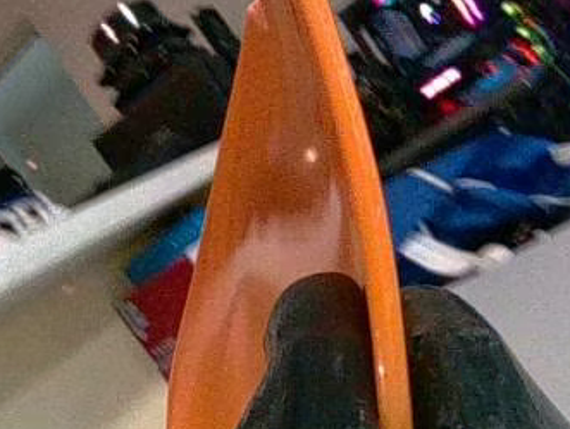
What's the camera depth reading for the point at (150, 209) (millimeters)? Digits only.
Answer: 891
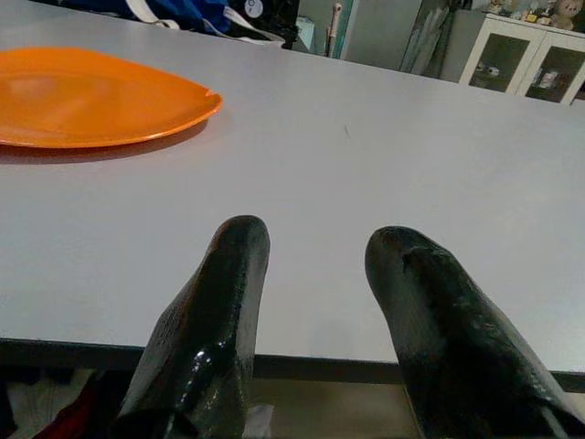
What's the camera depth reading for the point at (23, 224) (millimeters)? Digits only.
Answer: 170
